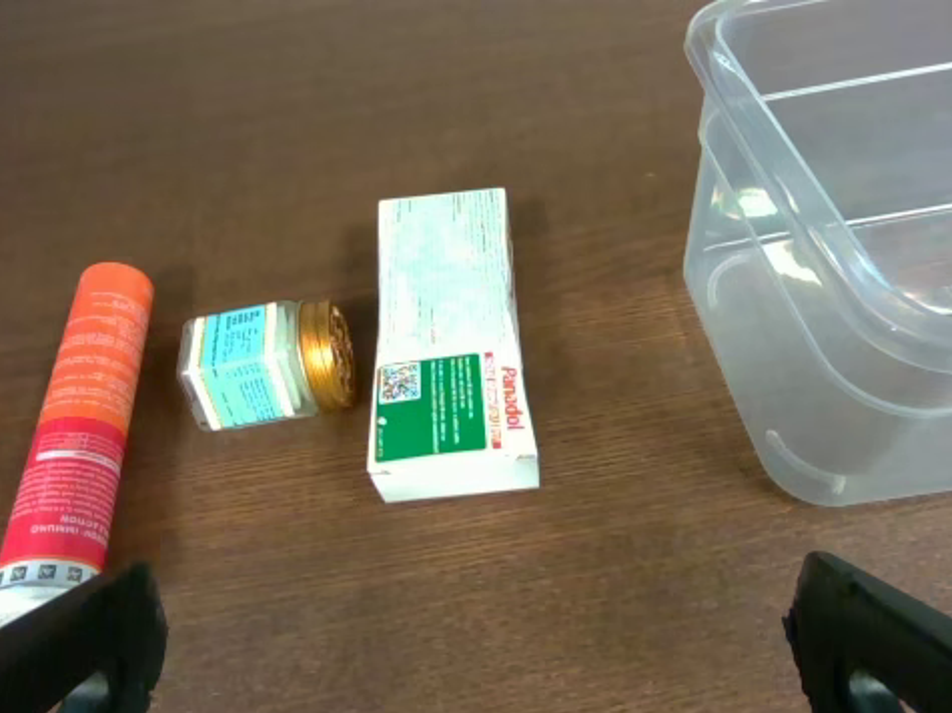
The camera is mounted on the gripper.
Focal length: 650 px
[request] Locate the orange tube and estimate the distance from the camera (m).
[reply] (69, 451), 0.209 metres
[request] Do you have the white-and-green carton in sight?
[reply] Yep
[request] Give a pixel on the small jar, and its distance along the optical axis in m.
[reply] (259, 365), 0.212 metres
